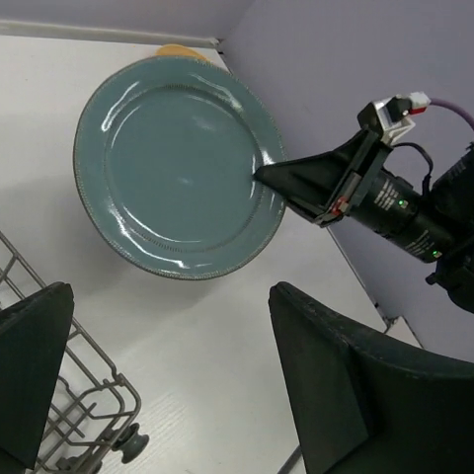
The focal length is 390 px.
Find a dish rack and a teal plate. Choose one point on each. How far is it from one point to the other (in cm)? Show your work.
Dish rack: pixel (91, 424), depth ~ 38.9 cm
Teal plate: pixel (175, 137), depth ~ 36.6 cm
Difference in the image plane ~ 29.5 cm
Depth difference = 38.9 - 36.6 = 2.3 cm
Straight-line distance = sqrt(difference in the image plane**2 + depth difference**2) = sqrt(29.5**2 + 2.3**2) = 29.6 cm
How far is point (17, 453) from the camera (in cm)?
9.8
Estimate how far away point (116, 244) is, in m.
0.32
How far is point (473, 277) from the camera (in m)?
0.36
